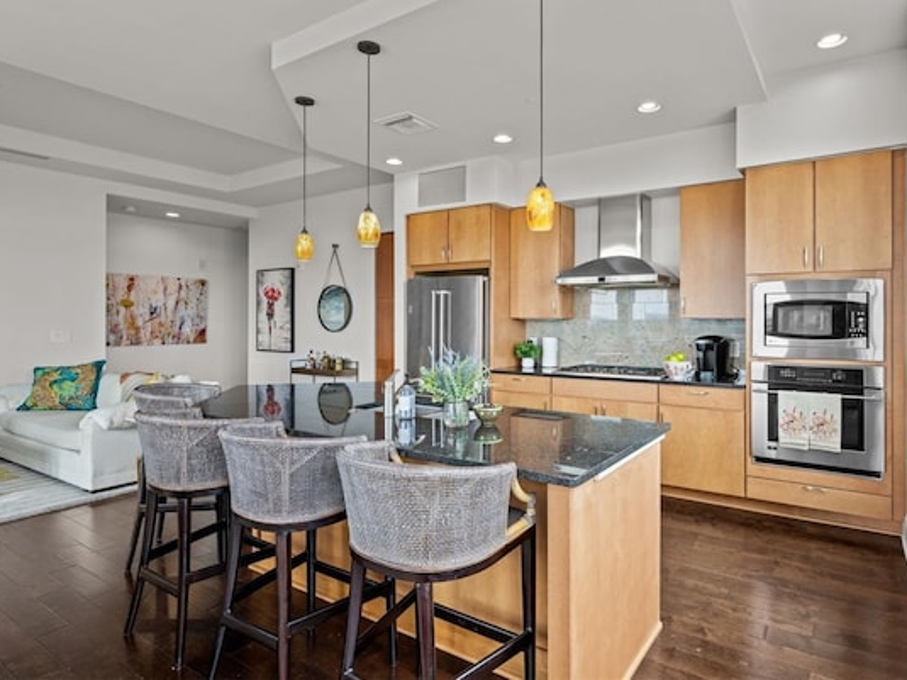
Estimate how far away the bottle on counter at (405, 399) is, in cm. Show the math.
Opposite edges: (405, 379), (405, 419)
Real size ≈ 17.3 cm
Size in the image = 419 - 379 = 40 px
Focal length ≈ 570 px
Distance = focal length × real size / size in the image = 570 × 17.3 / 40 = 246.5 cm
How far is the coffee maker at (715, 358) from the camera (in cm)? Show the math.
Opposite edges: (713, 334), (713, 382)
Real size ≈ 35.3 cm
Size in the image = 382 - 334 = 48 px
Distance = focal length × real size / size in the image = 570 × 35.3 / 48 = 419.2 cm
